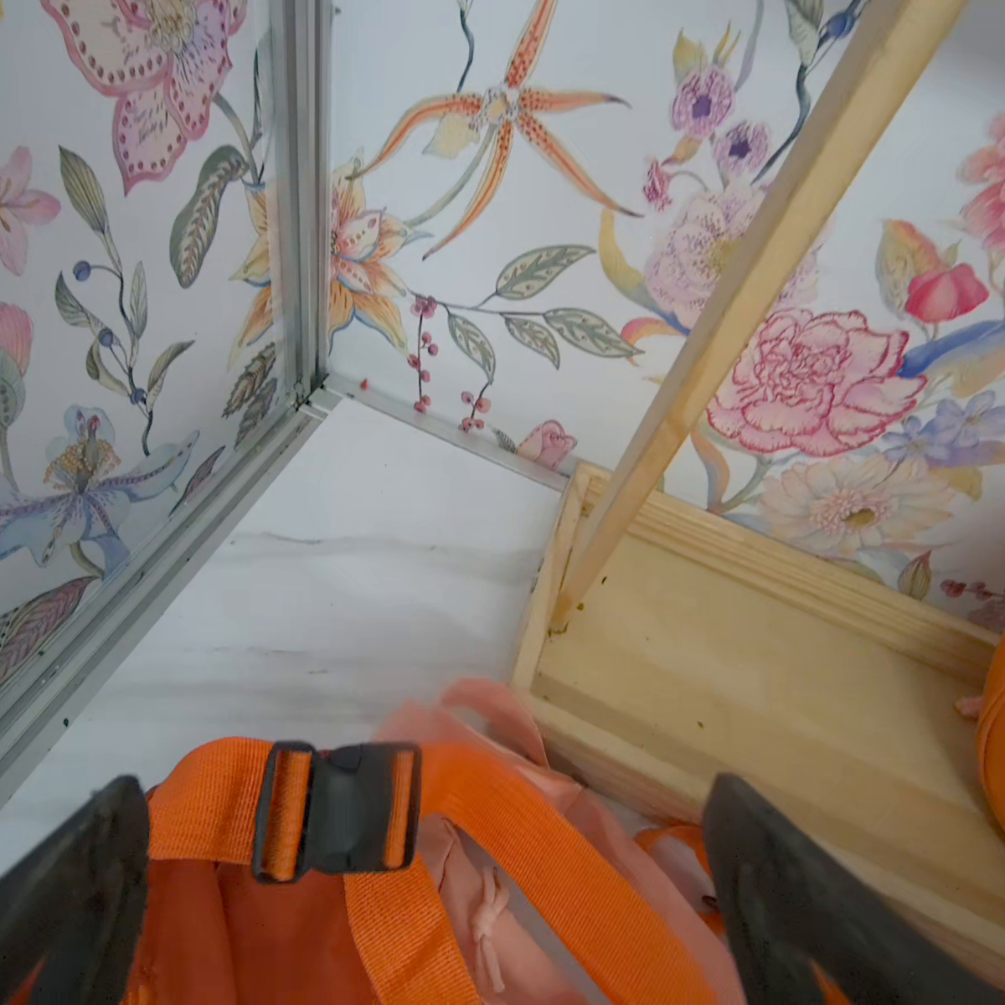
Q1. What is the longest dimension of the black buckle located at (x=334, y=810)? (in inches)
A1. 2.4 in

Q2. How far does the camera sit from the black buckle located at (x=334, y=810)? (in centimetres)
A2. 20.8 cm

